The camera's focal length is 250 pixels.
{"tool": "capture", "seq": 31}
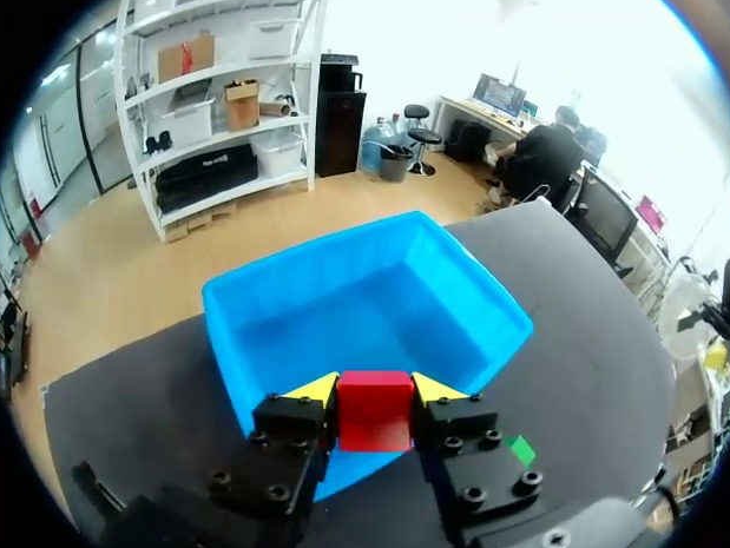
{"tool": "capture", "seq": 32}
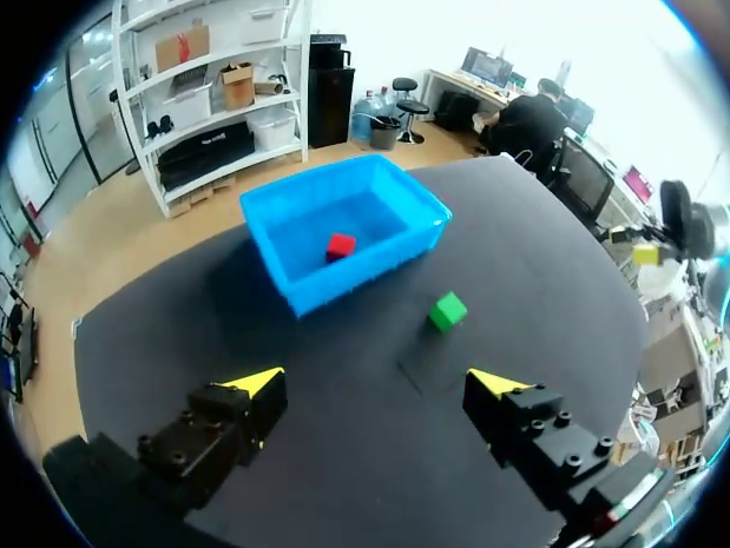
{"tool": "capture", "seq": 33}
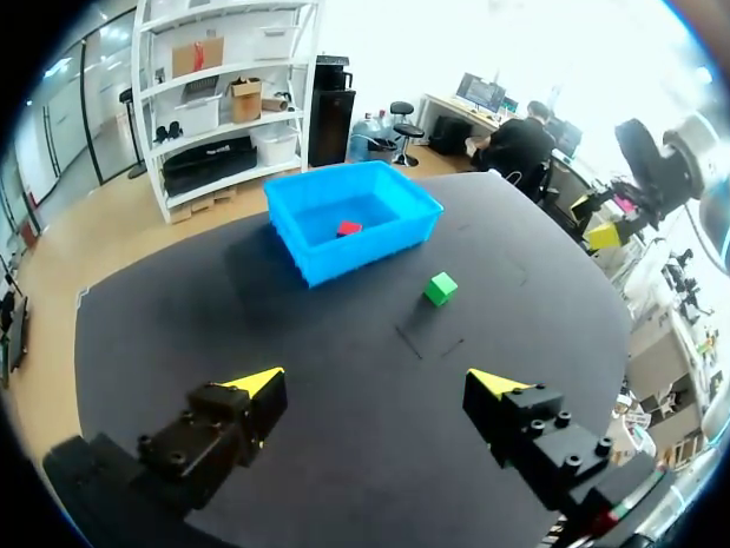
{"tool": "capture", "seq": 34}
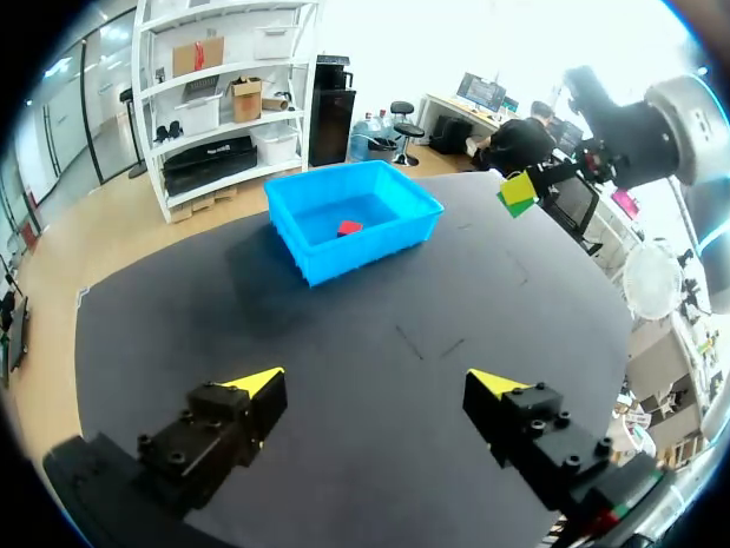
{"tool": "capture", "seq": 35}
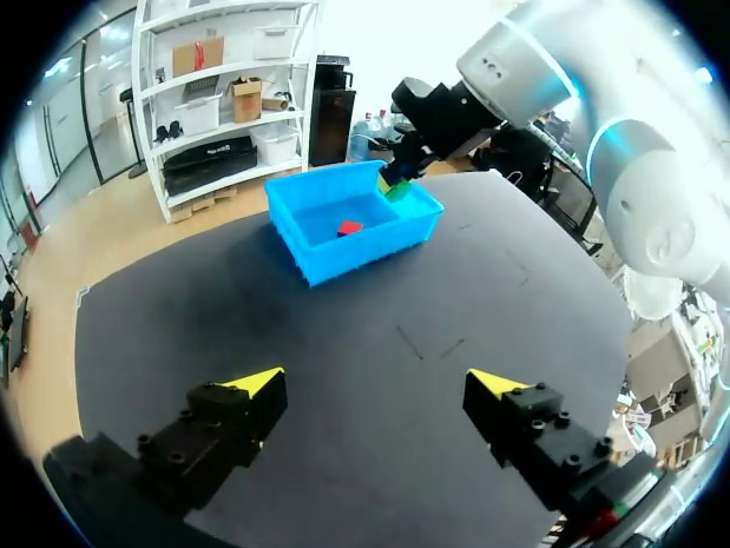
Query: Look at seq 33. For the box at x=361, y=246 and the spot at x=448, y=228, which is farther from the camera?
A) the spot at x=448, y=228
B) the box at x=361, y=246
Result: A
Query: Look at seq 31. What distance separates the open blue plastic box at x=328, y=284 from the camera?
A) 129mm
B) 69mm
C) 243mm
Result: C
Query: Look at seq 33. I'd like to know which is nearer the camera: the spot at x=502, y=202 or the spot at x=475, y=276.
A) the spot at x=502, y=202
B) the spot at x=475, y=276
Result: B
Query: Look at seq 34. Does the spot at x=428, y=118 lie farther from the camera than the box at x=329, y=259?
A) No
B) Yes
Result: B
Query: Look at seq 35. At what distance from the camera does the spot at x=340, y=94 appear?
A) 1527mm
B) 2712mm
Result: A
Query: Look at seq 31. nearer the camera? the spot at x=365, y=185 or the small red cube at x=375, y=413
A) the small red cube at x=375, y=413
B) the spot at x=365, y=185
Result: A
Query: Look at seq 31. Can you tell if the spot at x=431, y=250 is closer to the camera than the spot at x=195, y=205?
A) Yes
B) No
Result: A
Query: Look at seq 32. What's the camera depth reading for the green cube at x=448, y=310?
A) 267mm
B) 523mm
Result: A
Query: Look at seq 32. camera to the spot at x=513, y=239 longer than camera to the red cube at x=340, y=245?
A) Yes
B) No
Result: A
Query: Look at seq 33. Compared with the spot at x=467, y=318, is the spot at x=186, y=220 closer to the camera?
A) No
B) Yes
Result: A
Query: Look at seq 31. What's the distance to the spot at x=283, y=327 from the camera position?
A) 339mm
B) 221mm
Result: B
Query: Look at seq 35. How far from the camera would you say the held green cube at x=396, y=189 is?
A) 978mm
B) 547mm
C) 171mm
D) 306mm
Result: D
